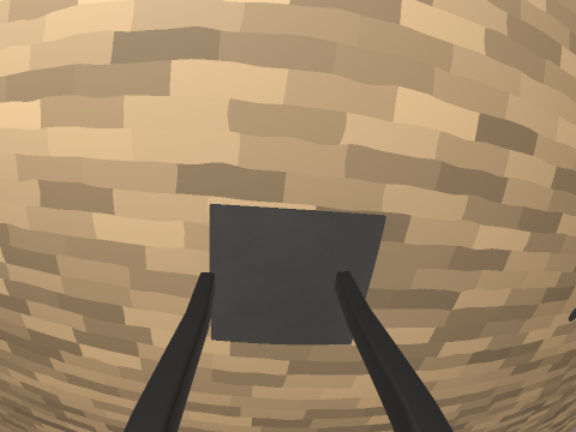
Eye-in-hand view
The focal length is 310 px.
Q: Can you tell how much farther the camera is from the coin near column 574, row 315 than from the point at column 147, row 135, in centimeters?
A: By about 9 centimetres.
Q: When you look at this photo, can you tell me which of the two, the tile near column 287, row 271 or the point at column 239, row 151, is positioned farther away from the camera that took it?
A: Looks like the tile near column 287, row 271.
Q: Of the point at column 504, row 376 and the point at column 477, row 293, which is a longer way from the camera?
A: The point at column 504, row 376 is the more distant one.
Q: Can you measure the coin near column 574, row 315 to the tile near column 287, row 271, in centimeters?
A: Close to 34 centimetres.
Q: What's the depth of the point at column 413, row 204 in this frame, in centimeters?
A: Its depth is about 17 centimetres.
Q: How far apart are the point at column 504, row 376 and the point at column 413, row 204 in real space, point to point, in centimeters?
A: I get 27 centimetres.
Q: the depth at the point at column 405, row 197, in centimeters?
A: I'd estimate 17 centimetres.
Q: How far is the point at column 22, row 4 from me, looking through this camera, in centimeters?
A: Roughly 11 centimetres from the viewpoint.
